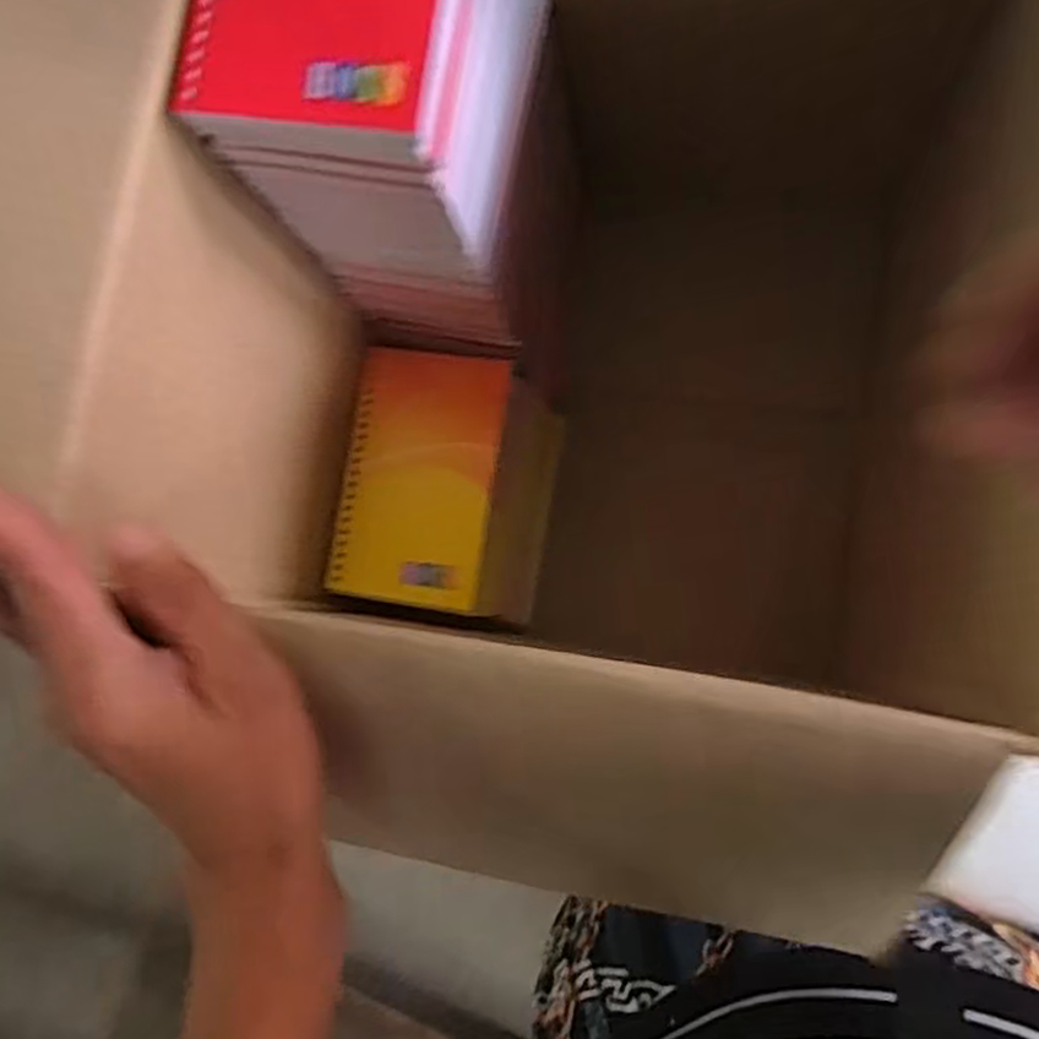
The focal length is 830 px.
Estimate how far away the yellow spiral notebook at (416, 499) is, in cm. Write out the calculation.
Opposite edges: (438, 352), (395, 606)
Real span: about 13.4 cm
Span in pixels = sqrt((438 - 395)^2 + (606 - 352)^2) = 258 px
Distance from the camera = focal length * real span / span in pixels = 830 * 13.4 / 258 = 43.1 cm
